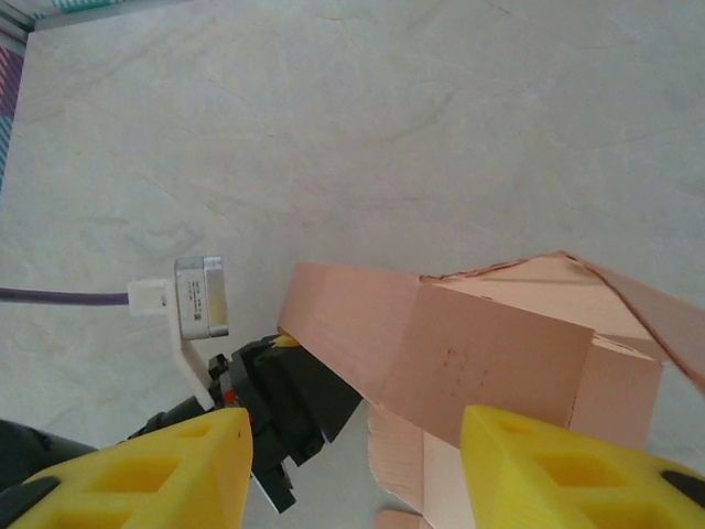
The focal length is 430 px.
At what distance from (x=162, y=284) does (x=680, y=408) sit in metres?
0.297

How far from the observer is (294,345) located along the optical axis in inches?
9.31

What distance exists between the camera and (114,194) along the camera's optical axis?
0.446 metres

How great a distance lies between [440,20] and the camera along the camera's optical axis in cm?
32.6

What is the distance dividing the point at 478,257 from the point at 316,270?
0.433 feet

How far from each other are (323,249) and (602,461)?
0.286m

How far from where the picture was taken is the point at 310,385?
0.233 meters

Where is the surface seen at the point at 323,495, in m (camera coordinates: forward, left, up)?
(0.321, 0.018, -0.171)

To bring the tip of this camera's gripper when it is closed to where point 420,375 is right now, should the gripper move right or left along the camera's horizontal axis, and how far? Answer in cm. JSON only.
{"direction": "right", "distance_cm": 1.8}

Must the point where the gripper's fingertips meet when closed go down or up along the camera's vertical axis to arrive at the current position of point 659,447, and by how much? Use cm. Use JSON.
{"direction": "down", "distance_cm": 6.9}

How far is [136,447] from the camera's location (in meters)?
0.073

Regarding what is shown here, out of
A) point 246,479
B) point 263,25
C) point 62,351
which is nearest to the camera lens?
point 246,479

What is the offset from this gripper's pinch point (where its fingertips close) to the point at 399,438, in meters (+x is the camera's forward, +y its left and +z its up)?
(0.210, -0.035, -0.085)

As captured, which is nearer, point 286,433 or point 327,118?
point 286,433

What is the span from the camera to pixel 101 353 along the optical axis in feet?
1.405

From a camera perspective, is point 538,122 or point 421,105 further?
point 421,105

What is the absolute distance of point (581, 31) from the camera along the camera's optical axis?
286 millimetres

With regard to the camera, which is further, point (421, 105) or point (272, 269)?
point (272, 269)

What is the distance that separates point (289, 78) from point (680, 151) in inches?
11.51

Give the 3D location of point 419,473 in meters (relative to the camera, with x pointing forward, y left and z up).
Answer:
(0.296, -0.049, -0.142)

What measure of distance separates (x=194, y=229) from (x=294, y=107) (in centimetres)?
14.3

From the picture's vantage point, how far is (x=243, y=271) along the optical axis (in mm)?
371

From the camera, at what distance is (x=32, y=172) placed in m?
0.504

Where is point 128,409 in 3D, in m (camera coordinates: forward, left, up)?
(0.406, 0.207, -0.136)

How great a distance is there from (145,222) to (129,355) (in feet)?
0.426

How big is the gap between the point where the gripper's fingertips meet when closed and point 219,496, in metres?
0.030

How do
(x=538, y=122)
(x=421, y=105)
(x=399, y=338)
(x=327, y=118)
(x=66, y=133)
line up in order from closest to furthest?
(x=399, y=338)
(x=538, y=122)
(x=421, y=105)
(x=327, y=118)
(x=66, y=133)
